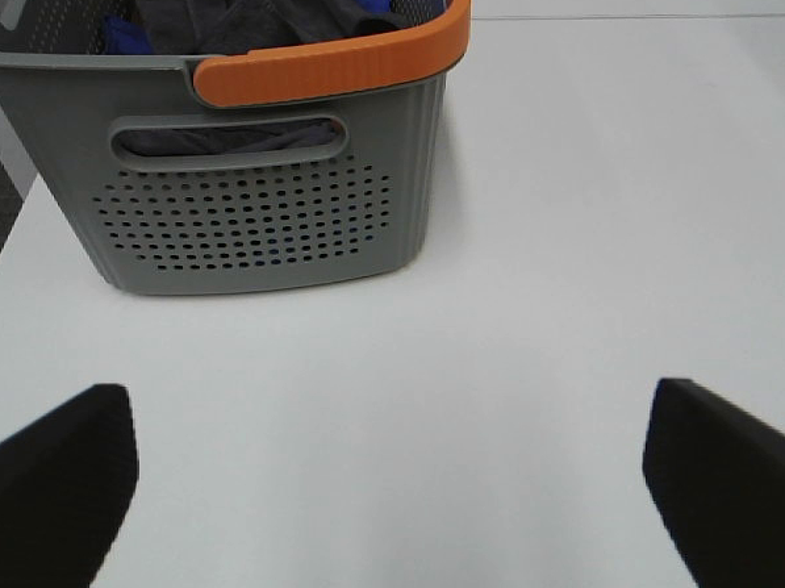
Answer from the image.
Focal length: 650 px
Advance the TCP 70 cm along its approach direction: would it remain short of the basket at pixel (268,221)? no
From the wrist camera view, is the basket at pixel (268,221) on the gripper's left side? yes
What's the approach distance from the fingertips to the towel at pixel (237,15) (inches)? roughly 15.3 in
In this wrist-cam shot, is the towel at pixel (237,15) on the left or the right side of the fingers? left
